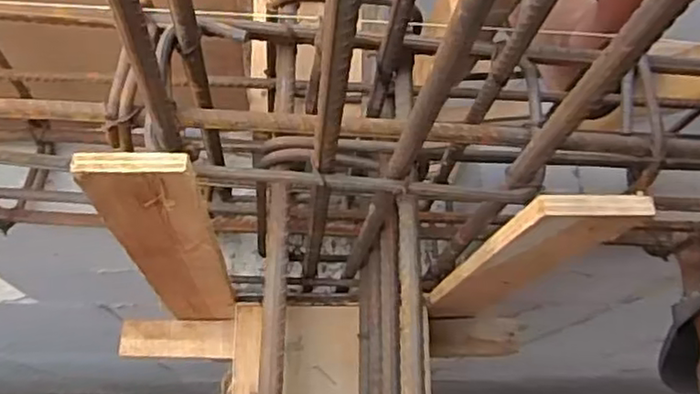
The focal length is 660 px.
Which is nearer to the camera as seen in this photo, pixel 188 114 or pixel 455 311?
pixel 188 114

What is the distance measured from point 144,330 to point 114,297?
370 millimetres

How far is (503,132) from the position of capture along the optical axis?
0.436m

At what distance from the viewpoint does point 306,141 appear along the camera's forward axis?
42.1 centimetres

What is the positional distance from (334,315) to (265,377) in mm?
253

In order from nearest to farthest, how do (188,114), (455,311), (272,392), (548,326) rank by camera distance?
1. (272,392)
2. (188,114)
3. (455,311)
4. (548,326)

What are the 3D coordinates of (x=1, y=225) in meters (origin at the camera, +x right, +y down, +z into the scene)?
(-0.322, 0.027, 0.604)

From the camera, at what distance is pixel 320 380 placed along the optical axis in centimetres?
61.9

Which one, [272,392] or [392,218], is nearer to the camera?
[272,392]

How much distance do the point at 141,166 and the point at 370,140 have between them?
0.146 metres

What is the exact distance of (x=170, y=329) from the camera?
2.245ft

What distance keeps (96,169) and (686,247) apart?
0.524 m

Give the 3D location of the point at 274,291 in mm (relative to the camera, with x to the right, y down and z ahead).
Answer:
(-46, 57, 405)

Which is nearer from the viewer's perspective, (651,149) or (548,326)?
(651,149)

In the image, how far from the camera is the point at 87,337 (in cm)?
142.7

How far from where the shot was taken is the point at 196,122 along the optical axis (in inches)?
16.66

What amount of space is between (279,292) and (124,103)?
15.4cm

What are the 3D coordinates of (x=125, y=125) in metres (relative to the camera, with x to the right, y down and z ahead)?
(-0.141, -0.045, 0.412)

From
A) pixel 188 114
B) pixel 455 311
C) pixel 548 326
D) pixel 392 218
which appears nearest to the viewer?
pixel 188 114

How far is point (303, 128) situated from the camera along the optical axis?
427 mm

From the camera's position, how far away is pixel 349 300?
2.120ft

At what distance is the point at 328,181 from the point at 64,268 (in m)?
0.573

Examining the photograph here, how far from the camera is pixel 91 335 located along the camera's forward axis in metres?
1.418
